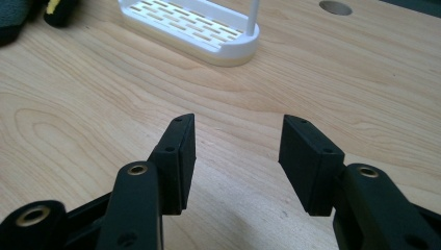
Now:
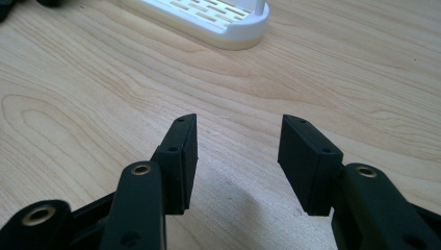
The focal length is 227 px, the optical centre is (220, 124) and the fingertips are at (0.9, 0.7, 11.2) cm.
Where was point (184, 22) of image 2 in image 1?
[182, 41]
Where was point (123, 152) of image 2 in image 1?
[125, 161]
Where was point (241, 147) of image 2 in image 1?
[233, 156]
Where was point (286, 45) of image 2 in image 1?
[276, 61]
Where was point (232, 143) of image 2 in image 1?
[225, 152]
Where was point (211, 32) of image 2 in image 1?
[207, 51]
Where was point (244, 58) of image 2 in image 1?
[237, 74]
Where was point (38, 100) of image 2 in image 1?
[48, 113]
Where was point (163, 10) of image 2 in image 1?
[163, 31]
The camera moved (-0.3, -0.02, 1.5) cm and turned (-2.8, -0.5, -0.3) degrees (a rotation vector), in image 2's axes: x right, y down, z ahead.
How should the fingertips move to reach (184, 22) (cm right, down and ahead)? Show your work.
Same point in image 1: (182, 41)
Lens distortion: small
Corrected for the turn = (182, 41) rotated by (2.8, 0.5, 0.3) degrees = (184, 28)
Shift in y = 28 - 22 = 6 px, too small to triangulate
Depth by eye: about 20.5 cm
Right of the camera = (x - centre x) * depth / focal length = (184 - 220) * 20.5 / 227 = -3.3 cm
Down from the camera = (y - centre y) * depth / focal length = (22 - 124) * 20.5 / 227 = -9.2 cm
From the fingertips = (right, down, depth) - fingertips = (-3.3, -9.2, 20.5) - (0.9, 0.7, 11.2) = (-4.2, -9.9, 9.3) cm
Between the fingers? no
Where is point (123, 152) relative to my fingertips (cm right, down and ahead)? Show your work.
Same point in image 1: (125, 161)
Lens distortion: small
Corrected for the turn = (125, 161) rotated by (2.8, 0.5, 0.3) degrees = (128, 149)
Shift in x = 128 - 123 = 5 px, too small to triangulate
Depth by eye: about 13.6 cm
Right of the camera = (x - centre x) * depth / focal length = (123 - 220) * 13.6 / 227 = -5.8 cm
Down from the camera = (y - centre y) * depth / focal length = (152 - 124) * 13.6 / 227 = 1.7 cm
From the fingertips = (right, down, depth) - fingertips = (-5.8, 1.7, 13.6) - (0.9, 0.7, 11.2) = (-6.7, 1.0, 2.4) cm
Between the fingers? no
